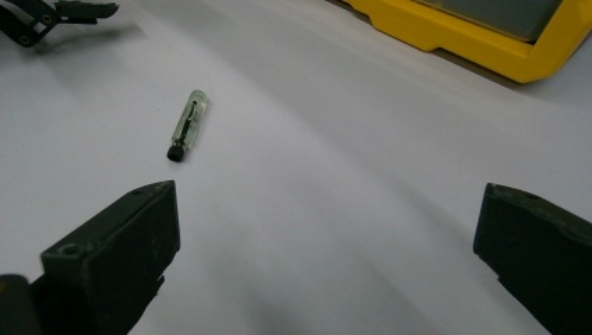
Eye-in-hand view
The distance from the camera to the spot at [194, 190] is 6.2 inches.
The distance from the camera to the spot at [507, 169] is 6.2 inches.
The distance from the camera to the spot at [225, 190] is 6.2 inches.
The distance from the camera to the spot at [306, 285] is 5.0 inches.
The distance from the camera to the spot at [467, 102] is 7.6 inches.
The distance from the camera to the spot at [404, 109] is 7.5 inches.
